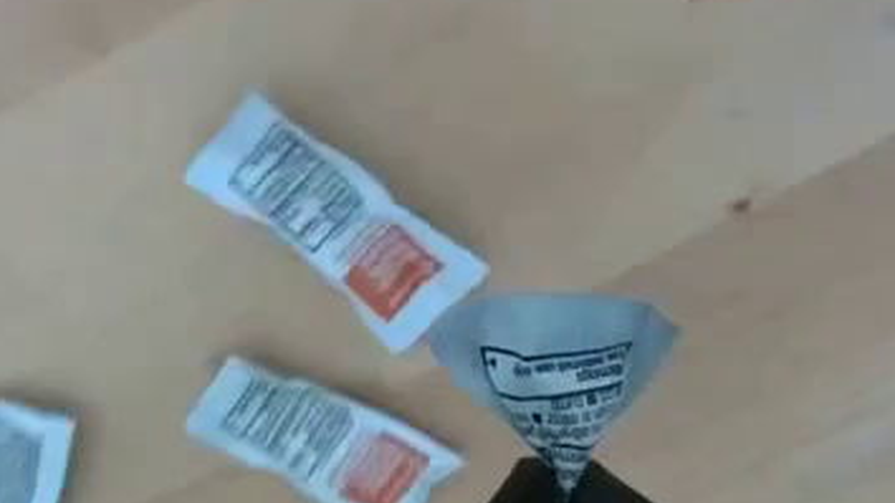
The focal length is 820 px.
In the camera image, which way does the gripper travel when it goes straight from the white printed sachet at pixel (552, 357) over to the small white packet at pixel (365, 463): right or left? Left.
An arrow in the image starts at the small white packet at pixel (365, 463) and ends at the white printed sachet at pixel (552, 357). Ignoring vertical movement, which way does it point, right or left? Right.
